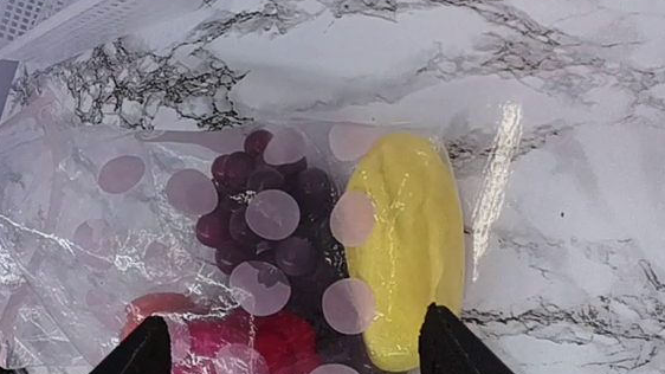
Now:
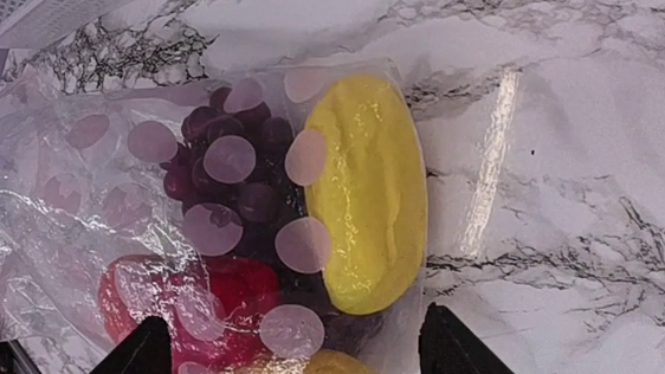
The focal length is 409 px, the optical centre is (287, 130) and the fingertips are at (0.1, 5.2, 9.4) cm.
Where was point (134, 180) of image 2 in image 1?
[164, 224]
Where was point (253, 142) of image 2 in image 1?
[297, 198]
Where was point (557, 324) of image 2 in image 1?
out of view
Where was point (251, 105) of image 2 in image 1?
[294, 159]
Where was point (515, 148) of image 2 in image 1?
[546, 210]
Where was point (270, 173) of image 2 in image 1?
[311, 228]
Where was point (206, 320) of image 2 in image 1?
out of view
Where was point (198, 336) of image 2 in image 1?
out of view
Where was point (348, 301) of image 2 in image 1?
[391, 362]
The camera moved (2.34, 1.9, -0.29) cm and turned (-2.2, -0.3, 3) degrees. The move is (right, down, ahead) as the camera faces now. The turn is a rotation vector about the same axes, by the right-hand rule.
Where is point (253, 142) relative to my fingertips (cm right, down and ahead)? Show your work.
Match in image 1: (297, 198)
Lens distortion: small
Corrected for the turn = (297, 198) rotated by (2.2, 0.3, -3) degrees = (302, 181)
Shift in x = 302 − 253 = 49 px
Pixels from centre = 302 − 287 = 15 px
Depth = (focal length × move right − pixels from centre × move ahead) / shift = (409 × 2.34 − 15 × (-0.29)) / 49 = (957.06 − (-4.35)) / 49 = 961.41 / 49 = 19.6 cm
Right of the camera = (x − centre x) × depth / focal length = (253 − 287) × 19.6 / 409 = -1.6 cm
Down from the camera = (y − centre y) × depth / focal length = (142 − 130) × 19.6 / 409 = 0.6 cm
From the fingertips = (right, down, depth) − fingertips = (-1.6, 0.6, 19.6) − (0.1, 5.2, 9.4) = (-1.7, -4.6, 10.2) cm
Between the fingers? no
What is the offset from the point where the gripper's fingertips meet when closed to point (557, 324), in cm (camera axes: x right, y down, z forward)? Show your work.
Match in image 1: out of view, so can't triangulate
Depth by eye ≈ 16.1 cm
Right of the camera ≈ 13.9 cm
Down from the camera ≈ 10.0 cm
From the fingertips = (right, down, depth) − fingertips = (13.9, 10.0, 16.1) − (0.1, 5.2, 9.4) = (13.8, 4.8, 6.7) cm
Between the fingers? no
